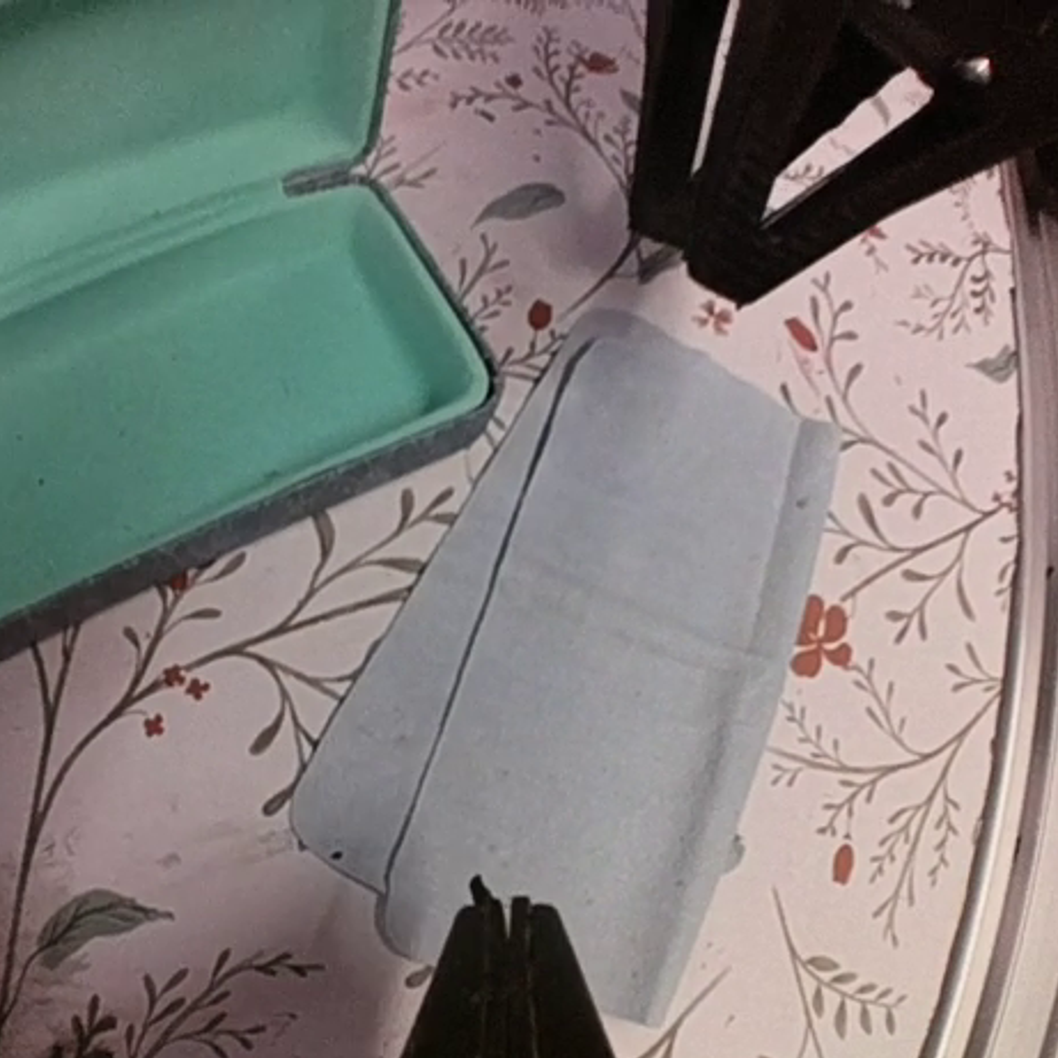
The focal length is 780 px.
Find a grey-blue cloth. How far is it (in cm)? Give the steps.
Position in the image: (549, 733)
Endpoints: (412, 594), (765, 738)
Span in the image = √((765 - 412)² + (738 - 594)²) = 381 px
Physical span ≈ 7.4 cm
Depth = focal length × physical span / span in the image = 780 × 7.4 / 381 = 15.1 cm
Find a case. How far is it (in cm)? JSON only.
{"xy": [106, 320], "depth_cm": 14.6}
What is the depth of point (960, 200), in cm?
23.0
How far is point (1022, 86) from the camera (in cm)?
9.4
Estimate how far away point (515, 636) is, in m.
0.146
